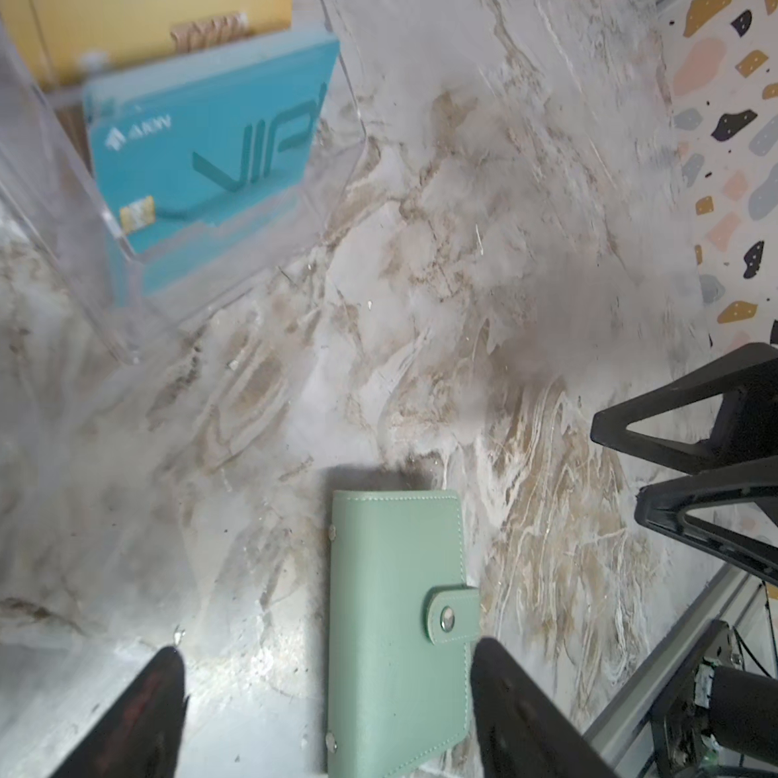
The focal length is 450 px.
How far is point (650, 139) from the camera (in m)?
0.51
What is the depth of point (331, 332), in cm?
19.9
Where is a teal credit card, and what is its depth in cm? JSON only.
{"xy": [200, 125], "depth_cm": 12.0}
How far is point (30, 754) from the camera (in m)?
0.12
